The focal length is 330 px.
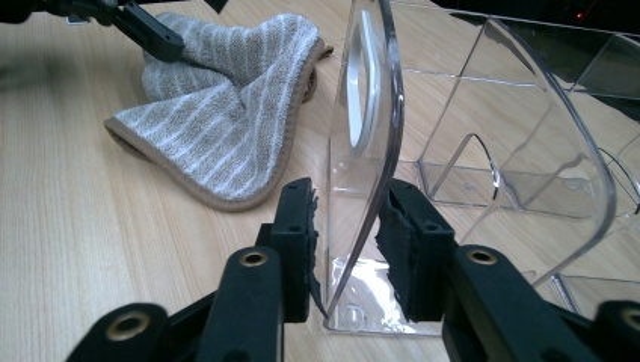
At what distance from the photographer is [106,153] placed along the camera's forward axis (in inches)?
9.90

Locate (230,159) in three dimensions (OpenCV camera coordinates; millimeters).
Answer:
(-67, -16, 247)

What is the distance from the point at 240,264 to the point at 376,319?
0.146 meters

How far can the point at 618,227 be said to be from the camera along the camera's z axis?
0.259m

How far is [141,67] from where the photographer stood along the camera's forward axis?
33.1 cm

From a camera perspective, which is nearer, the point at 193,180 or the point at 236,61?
the point at 193,180

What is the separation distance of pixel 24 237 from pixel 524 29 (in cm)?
32.8

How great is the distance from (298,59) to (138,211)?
154 millimetres

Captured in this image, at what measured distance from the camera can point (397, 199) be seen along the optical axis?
9.2 centimetres

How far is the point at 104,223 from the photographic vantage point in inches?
8.33

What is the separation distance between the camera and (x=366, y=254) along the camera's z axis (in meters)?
0.219

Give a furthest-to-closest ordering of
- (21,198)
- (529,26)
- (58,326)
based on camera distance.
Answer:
1. (21,198)
2. (529,26)
3. (58,326)

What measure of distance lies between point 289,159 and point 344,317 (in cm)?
11.5

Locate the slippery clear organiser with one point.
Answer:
(483, 151)

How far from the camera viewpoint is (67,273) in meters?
0.188

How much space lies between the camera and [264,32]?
252mm

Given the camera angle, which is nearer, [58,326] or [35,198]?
[58,326]

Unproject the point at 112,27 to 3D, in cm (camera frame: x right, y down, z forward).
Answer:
(-23.9, -17.7, 37.6)
